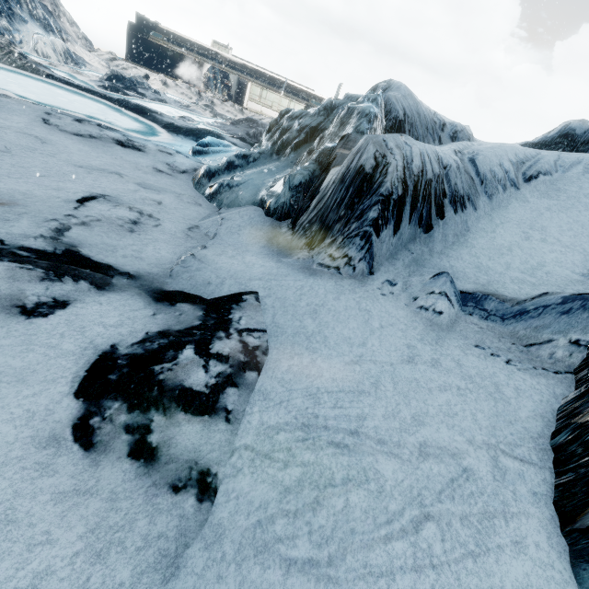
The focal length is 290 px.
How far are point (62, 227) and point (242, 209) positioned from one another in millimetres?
4177

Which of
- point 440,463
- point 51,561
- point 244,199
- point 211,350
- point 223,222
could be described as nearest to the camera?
point 51,561

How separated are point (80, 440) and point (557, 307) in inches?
215

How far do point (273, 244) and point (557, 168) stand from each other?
812cm

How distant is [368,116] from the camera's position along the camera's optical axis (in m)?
7.50

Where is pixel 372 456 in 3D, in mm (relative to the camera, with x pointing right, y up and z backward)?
(722, -1508, -2734)

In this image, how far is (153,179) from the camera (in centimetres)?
916

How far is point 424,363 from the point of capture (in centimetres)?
369

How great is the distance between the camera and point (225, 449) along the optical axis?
9.20 feet

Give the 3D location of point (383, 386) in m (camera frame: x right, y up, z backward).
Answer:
(1.03, -1.06, -3.42)

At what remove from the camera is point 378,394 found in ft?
10.9

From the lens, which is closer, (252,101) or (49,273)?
(49,273)

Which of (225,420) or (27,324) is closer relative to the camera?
(225,420)

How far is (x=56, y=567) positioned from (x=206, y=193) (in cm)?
899

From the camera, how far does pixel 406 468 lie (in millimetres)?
2635

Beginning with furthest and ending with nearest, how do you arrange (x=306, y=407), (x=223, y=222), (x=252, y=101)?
(x=252, y=101), (x=223, y=222), (x=306, y=407)

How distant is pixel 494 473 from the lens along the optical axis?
102 inches

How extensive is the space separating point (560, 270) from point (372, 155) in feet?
12.8

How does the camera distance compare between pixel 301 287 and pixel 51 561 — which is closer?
pixel 51 561

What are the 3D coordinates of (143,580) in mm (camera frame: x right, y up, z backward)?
(-1044, -1971, -2031)

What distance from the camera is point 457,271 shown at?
205 inches

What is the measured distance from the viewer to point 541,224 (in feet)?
20.8

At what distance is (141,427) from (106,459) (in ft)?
1.11
